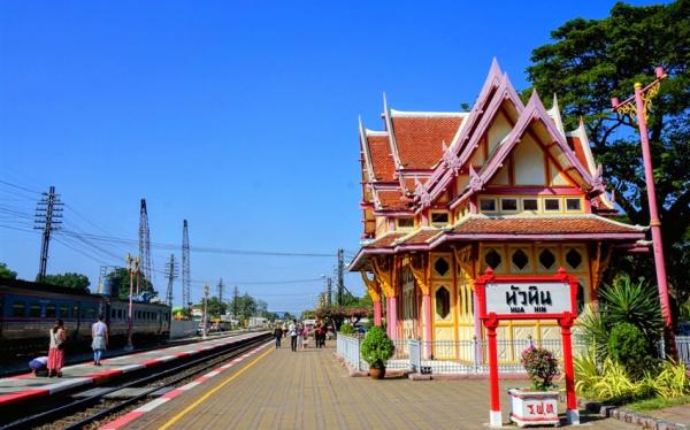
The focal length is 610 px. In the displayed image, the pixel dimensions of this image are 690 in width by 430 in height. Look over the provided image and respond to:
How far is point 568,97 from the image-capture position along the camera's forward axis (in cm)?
2866

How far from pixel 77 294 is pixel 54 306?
300 centimetres

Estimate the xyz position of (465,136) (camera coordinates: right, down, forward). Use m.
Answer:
(4.03, -2.64, 20.36)

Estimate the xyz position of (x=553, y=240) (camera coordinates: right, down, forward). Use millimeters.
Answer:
(6002, 744, 17438)

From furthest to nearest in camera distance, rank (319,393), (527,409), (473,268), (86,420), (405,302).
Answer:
(405,302), (473,268), (319,393), (86,420), (527,409)

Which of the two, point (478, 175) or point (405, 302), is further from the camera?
point (405, 302)

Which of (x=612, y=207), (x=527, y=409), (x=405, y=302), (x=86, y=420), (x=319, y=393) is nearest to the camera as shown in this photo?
(x=527, y=409)

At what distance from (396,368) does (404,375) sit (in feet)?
3.52

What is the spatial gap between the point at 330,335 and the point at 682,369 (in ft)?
171

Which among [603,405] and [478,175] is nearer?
[603,405]

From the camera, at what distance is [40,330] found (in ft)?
83.7

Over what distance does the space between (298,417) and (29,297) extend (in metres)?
18.4

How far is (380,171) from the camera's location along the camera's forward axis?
26.7m

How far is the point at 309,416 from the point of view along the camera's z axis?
10461mm

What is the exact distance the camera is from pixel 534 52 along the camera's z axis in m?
30.8

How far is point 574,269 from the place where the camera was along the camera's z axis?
1820 centimetres

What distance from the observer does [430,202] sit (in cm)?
2111

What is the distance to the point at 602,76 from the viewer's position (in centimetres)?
2806

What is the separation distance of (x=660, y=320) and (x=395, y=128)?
53.6ft

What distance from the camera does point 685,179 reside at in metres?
26.1

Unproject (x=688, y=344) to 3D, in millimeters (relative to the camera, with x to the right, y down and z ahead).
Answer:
(6996, 2637, 12359)

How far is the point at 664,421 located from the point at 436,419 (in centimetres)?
332

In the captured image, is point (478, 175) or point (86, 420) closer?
point (86, 420)
